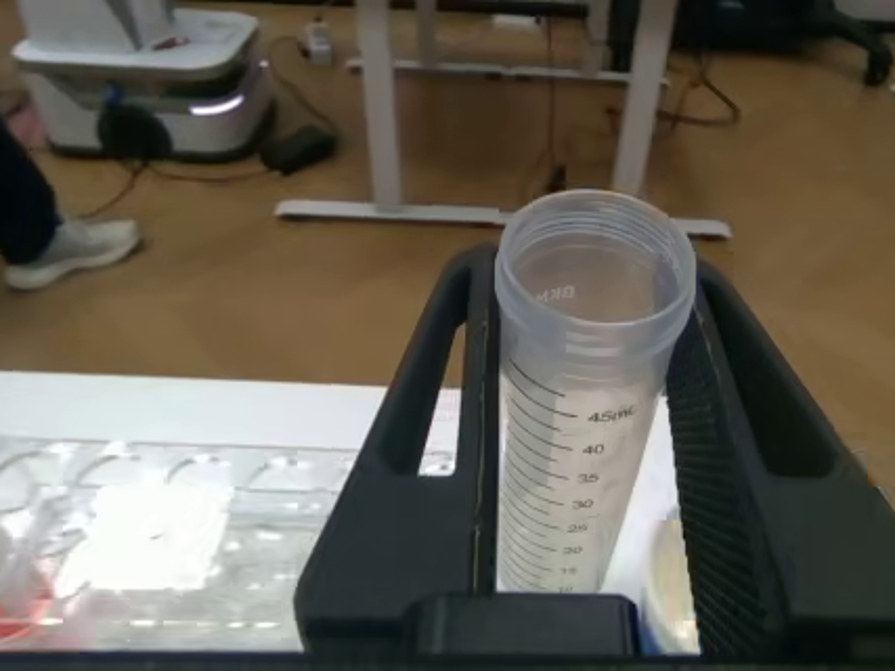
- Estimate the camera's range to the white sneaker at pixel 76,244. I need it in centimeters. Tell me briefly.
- Depth: 152.6 cm.
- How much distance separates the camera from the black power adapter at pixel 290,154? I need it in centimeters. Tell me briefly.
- It's 191.3 cm away.
